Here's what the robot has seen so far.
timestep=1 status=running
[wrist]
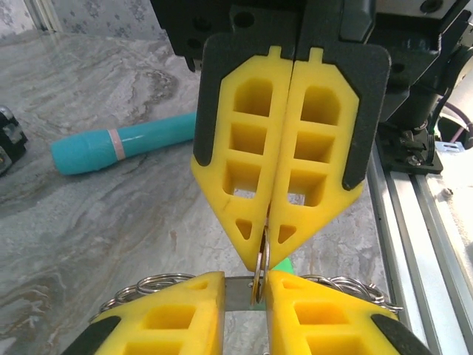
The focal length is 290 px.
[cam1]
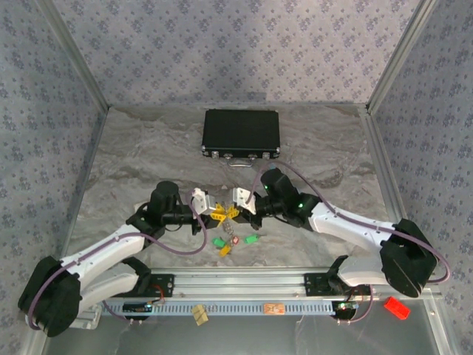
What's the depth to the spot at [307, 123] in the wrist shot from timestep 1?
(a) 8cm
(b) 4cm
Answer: (a)
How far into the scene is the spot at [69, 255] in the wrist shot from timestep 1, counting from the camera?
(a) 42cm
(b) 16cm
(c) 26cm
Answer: (c)
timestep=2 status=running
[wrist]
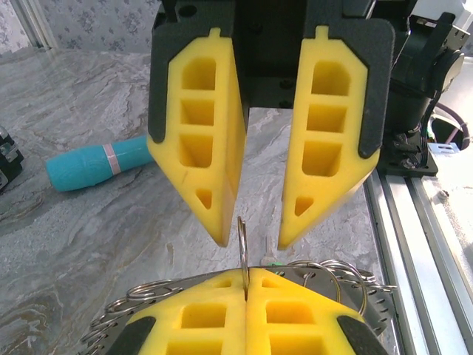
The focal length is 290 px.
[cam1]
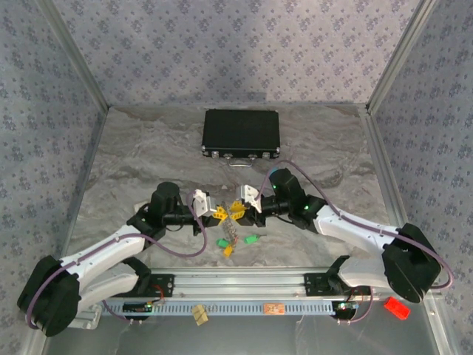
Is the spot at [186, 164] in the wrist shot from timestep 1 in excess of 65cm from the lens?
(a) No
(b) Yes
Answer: (a)
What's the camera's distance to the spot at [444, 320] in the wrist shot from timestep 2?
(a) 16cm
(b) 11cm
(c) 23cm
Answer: (c)
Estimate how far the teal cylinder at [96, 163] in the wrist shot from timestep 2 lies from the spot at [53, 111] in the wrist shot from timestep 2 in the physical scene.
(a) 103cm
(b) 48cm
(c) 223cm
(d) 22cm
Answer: (d)
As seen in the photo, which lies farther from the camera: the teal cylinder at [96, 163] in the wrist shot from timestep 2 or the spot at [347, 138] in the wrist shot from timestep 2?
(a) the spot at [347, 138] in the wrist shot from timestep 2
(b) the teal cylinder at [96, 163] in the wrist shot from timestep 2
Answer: (b)
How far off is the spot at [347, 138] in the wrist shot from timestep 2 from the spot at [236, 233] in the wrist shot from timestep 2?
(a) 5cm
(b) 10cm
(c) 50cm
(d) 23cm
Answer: (d)
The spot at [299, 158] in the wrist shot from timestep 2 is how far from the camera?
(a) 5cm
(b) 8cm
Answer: (b)
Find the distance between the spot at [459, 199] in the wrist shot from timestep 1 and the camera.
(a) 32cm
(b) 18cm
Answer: (a)
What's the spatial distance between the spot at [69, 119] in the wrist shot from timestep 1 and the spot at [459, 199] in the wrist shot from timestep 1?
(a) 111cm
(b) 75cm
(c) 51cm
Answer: (c)
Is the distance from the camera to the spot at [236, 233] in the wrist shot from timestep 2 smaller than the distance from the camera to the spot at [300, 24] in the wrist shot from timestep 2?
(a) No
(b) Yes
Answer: (a)
